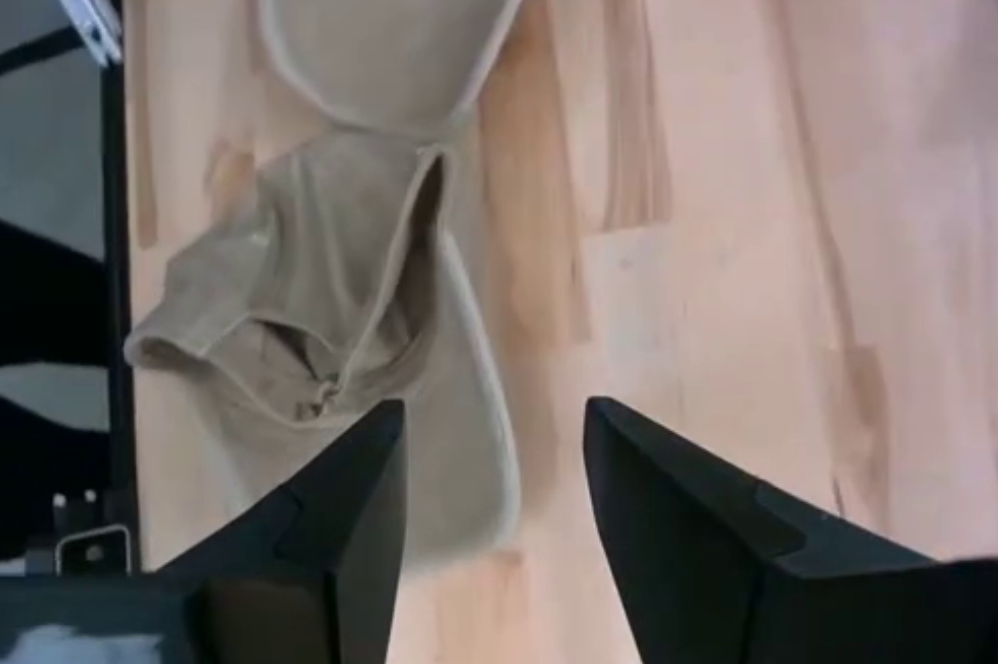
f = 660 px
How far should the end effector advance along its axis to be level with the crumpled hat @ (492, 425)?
about 182 mm

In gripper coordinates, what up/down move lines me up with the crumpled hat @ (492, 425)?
down 100 mm

